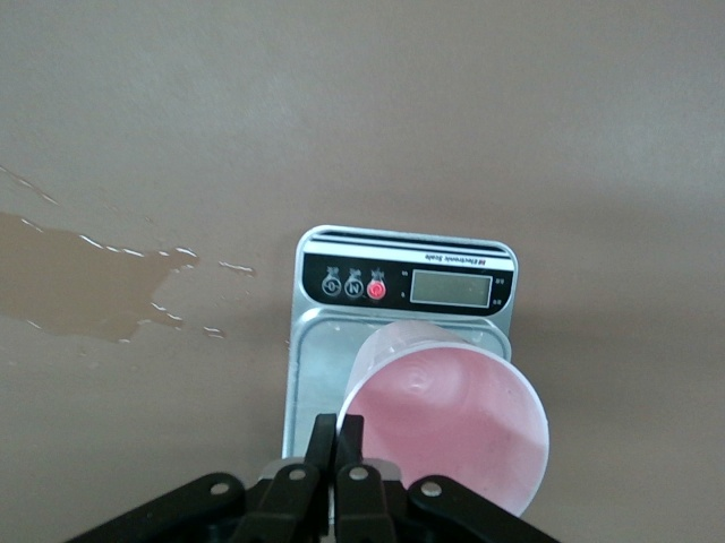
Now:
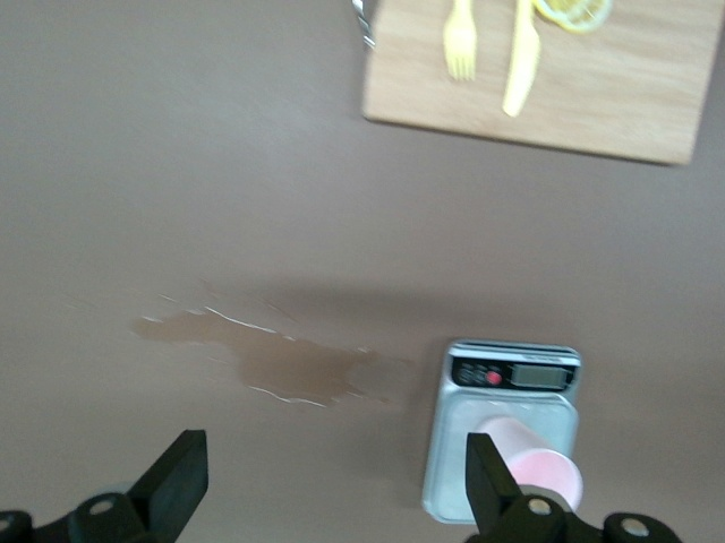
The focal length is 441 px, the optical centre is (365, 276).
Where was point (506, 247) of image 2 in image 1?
[391, 79]
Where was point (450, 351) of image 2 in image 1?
[302, 245]
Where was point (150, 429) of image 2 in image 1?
out of view
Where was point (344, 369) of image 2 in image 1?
[142, 281]
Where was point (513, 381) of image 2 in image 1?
[410, 296]
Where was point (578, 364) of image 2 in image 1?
[512, 269]
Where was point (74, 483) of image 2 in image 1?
out of view
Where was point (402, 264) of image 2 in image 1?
[220, 105]
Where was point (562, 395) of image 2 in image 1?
[489, 318]
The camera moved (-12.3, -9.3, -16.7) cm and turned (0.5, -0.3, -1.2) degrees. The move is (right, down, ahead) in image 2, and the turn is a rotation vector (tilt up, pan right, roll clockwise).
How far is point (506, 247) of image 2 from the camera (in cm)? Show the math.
Same point in image 1: (391, 79)
Lens distortion: small
Without the rotation = (391, 79) rotated by (-0.5, 0.3, 1.2) degrees = (397, 84)
Parallax in y = 84 − 247 = -163 px
Pixels from centre = 84 − 276 = -192 px
Depth = (focal length × move down − pixels from centre × move ahead) ÷ parallax = (441 × (-9.3) − (-192) × (-16.7)) ÷ (-163) = (-4101.3 − 3206.4) ÷ (-163) = -7307.7 ÷ (-163) = 44.8 cm
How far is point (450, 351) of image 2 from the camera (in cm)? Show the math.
Same point in image 1: (302, 245)
Lens distortion: small
Without the rotation = (302, 245) rotated by (-0.5, 0.3, 1.2) degrees = (305, 248)
Parallax in x = 305 − 450 = -145 px
Pixels from centre = 305 − 365 = -60 px
Depth = (focal length × move right − pixels from centre × move ahead) ÷ parallax = (441 × (-12.3) − (-60) × (-16.7)) ÷ (-145) = (-5424.3 − 1002) ÷ (-145) = -6426.3 ÷ (-145) = 44.3 cm
